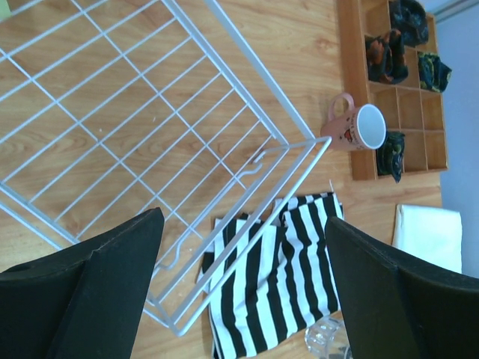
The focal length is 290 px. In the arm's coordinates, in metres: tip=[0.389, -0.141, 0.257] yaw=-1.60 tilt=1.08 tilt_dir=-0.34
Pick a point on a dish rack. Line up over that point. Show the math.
Dish rack: pixel (255, 172)
Going straight down, the gripper lands at: (146, 216)
Gap right in the image: about 0.135 m
Gap up in the image: about 0.063 m
Image right, in the arm's axes = (cos(yaw), sin(yaw)) = (cos(-1.60), sin(-1.60)) = (-0.029, -1.000)
Image up, in the arm's axes = (-sin(yaw), cos(yaw)) = (1.000, -0.029)
Move = gap right * image right + gap up * image up = 0.135 * (-0.029, -1.000) + 0.063 * (1.000, -0.029) = (0.059, -0.137) m
New position = tip + move = (0.389, -0.141) + (0.059, -0.137) = (0.448, -0.278) m
Distance to move = sqrt(0.059^2 + (-0.137)^2) = 0.149 m
Lined up to begin with (within 0.02 m)? 0.149 >= 0.02, so no
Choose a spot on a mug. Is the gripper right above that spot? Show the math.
Mug: pixel (360, 129)
Going straight down, the gripper lands at: (146, 216)
Gap right in the image: about 0.300 m
Gap up in the image: about 0.144 m
Image right, in the arm's axes = (cos(yaw), sin(yaw)) = (cos(-1.60), sin(-1.60)) = (-0.029, -1.000)
Image up, in the arm's axes = (-sin(yaw), cos(yaw)) = (1.000, -0.029)
Move = gap right * image right + gap up * image up = 0.300 * (-0.029, -1.000) + 0.144 * (1.000, -0.029) = (0.135, -0.304) m
New position = tip + move = (0.389, -0.141) + (0.135, -0.304) = (0.524, -0.445) m
Distance to move = sqrt(0.135^2 + (-0.304)^2) = 0.333 m
Lined up (within 0.02 m)? 0.333 >= 0.02, so no
